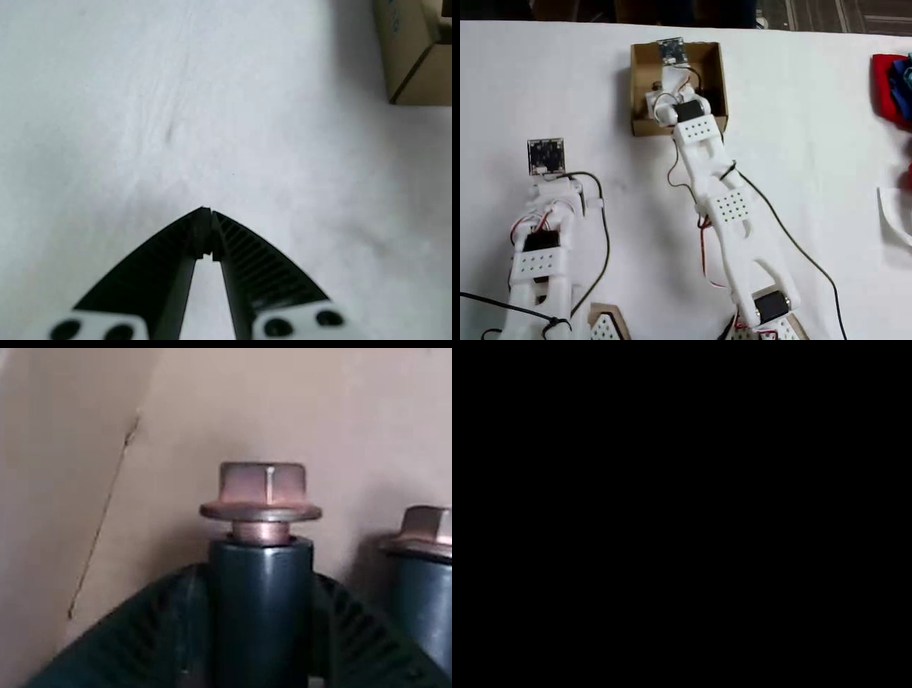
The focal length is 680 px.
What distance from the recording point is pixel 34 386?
12.7 centimetres

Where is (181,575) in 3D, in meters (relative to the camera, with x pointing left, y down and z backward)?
(0.008, 0.011, -0.129)

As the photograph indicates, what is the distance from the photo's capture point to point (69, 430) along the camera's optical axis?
0.142 metres

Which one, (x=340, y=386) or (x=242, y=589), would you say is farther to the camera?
(x=340, y=386)

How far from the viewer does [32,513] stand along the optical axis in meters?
0.135

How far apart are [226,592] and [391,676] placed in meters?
0.036

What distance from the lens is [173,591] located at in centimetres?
12.3

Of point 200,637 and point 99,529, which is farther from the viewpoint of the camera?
point 99,529

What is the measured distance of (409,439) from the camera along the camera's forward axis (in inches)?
5.96

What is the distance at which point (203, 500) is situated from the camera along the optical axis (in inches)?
6.22

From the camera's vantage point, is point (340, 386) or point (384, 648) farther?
point (340, 386)

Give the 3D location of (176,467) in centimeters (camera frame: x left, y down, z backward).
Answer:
(1.2, -1.2, -16.1)

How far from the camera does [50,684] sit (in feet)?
0.333

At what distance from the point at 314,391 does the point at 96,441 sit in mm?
52

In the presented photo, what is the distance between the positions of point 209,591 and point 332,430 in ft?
0.169

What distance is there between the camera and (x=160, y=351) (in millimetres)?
171

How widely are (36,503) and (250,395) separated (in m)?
0.057

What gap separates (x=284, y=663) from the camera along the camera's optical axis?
4.83 inches

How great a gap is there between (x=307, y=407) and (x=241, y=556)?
0.167ft

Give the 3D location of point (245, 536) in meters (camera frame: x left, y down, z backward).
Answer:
(-0.004, 0.003, -0.125)
